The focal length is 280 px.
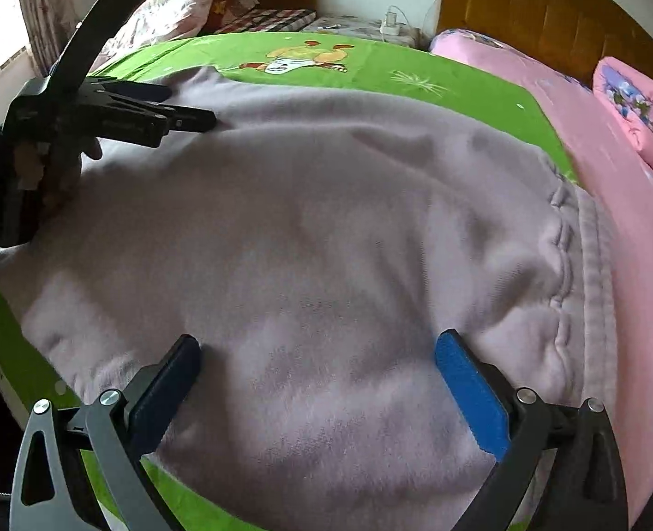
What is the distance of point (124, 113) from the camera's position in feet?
0.419

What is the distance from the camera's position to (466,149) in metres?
0.167

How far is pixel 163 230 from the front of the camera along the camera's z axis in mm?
144

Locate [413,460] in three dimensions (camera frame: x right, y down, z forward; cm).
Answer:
(3.5, 7.8, 9.0)

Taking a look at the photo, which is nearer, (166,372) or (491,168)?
(166,372)

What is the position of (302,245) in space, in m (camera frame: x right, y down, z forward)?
(-0.012, -0.010, 0.139)

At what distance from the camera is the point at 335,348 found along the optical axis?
113 mm

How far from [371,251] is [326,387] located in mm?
66

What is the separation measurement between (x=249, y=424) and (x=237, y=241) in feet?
0.287

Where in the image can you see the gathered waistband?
(589, 276)

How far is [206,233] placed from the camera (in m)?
0.143

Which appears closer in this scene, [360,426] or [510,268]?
[360,426]

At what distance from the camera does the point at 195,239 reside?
141 millimetres

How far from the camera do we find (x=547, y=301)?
120mm

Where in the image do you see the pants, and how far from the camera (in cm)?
(294, 253), 13.6 cm

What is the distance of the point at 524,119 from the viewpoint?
0.251m

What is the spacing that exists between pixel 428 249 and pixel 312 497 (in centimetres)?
12.5

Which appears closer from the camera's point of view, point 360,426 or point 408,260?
point 360,426
